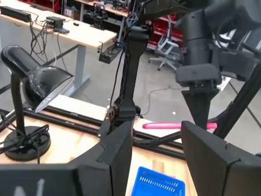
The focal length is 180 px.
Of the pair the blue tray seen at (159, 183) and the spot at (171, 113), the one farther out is the spot at (171, 113).
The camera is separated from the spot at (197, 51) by 28.8 centimetres.
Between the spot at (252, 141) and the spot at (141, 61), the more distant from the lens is the spot at (141, 61).
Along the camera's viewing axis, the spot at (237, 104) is 53.5 centimetres out.
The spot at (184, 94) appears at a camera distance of 29.6 centimetres.
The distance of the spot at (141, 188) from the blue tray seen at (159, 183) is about 6.1 centimetres.
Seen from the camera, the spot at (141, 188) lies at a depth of 53.9 centimetres.
